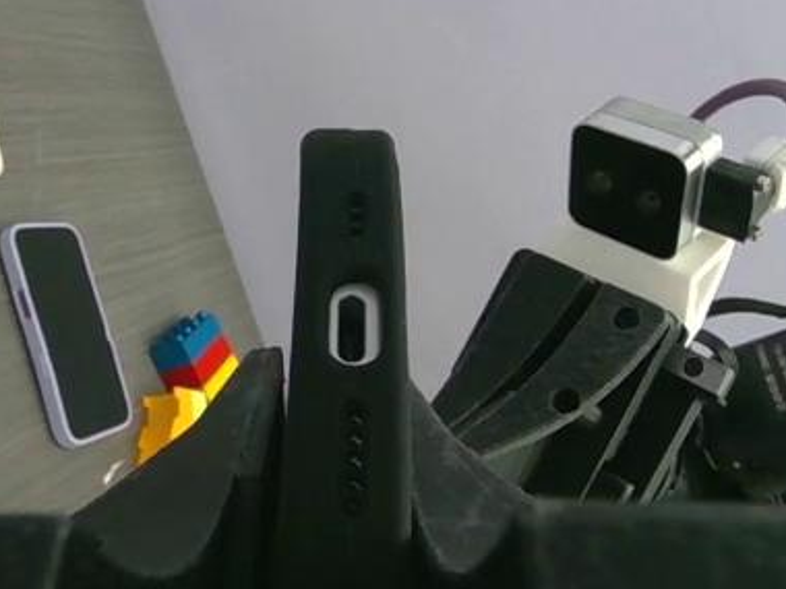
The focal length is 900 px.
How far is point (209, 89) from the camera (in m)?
0.89
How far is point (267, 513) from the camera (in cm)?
9.4
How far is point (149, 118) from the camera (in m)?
0.82
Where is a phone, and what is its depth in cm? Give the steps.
Pixel: (73, 356)
Opposite edges: (35, 224), (97, 438)
Size in the image = √((97 − 35)² + (438 − 224)²) = 223 px
Actual size ≈ 15.1 cm
Depth = focal length × actual size ÷ size in the image = 900 × 15.1 ÷ 223 = 60.9 cm
